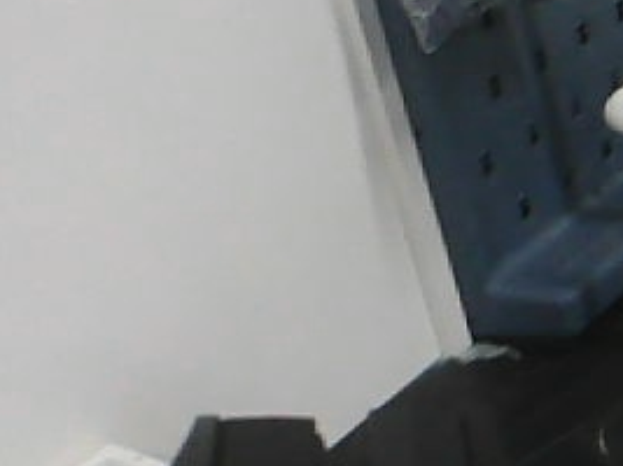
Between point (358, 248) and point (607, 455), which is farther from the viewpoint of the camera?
point (358, 248)

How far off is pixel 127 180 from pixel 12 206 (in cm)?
8.2

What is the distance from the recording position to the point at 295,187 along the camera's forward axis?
83.9 cm

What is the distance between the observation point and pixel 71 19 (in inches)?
27.68

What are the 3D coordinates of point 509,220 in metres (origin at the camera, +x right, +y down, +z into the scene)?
(0.168, -0.011, 0.971)

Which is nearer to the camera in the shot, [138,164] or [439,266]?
[138,164]

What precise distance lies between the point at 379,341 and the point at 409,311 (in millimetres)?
41

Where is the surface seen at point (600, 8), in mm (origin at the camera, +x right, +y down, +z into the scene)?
(265, -207, 1046)

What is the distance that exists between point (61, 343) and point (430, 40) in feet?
1.06

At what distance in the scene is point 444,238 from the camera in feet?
3.06

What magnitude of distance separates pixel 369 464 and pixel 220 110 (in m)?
0.69

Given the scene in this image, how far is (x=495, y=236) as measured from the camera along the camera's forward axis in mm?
959

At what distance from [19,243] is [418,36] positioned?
1.008 feet

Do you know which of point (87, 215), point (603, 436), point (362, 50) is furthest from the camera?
point (362, 50)

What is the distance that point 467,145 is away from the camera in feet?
3.03

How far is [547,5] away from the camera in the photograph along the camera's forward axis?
3.240 ft

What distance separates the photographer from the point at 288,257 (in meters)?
0.84

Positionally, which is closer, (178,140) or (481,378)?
(178,140)

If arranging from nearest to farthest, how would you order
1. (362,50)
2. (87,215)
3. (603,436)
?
(87,215) → (603,436) → (362,50)

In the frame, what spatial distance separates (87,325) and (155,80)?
16.4cm

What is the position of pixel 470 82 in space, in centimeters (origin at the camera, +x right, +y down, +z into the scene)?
(12.8, -12.1, 92.1)

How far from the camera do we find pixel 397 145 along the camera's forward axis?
2.940 feet

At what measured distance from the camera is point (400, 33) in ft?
2.83
